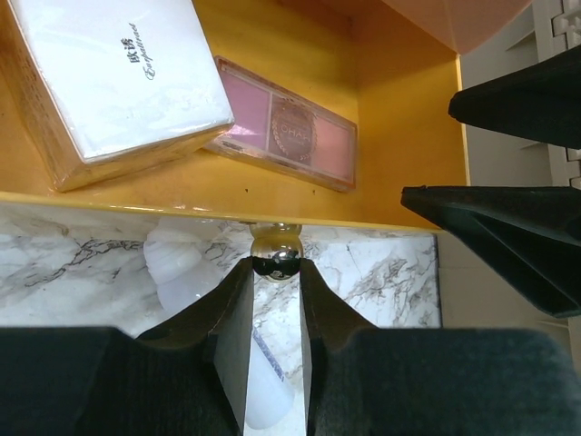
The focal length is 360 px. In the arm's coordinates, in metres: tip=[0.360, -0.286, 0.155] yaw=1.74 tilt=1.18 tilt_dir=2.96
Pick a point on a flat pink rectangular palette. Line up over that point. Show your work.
Flat pink rectangular palette: at (286, 136)
Where the gripper would land: (277, 267)
Offset right in the picture ≈ 0.026 m
Offset up in the picture ≈ 0.075 m
Picture right, in the arm's axes = (cos(yaw), sin(yaw)) = (cos(1.74), sin(1.74)) = (-0.168, 0.986)
Picture up, in the arm's axes = (-sin(yaw), cos(yaw)) = (-0.986, -0.168)
Move = offset right × picture right + offset up × picture up = 0.026 × (-0.168, 0.986) + 0.075 × (-0.986, -0.168) = (-0.078, 0.013) m
Target = tip + move = (0.360, -0.286) + (-0.078, 0.013) = (0.282, -0.273) m
Distance to move = √((-0.078)² + 0.013²) = 0.079 m
Lined up already (within 0.02 m)? 0.079 ≥ 0.02, so no
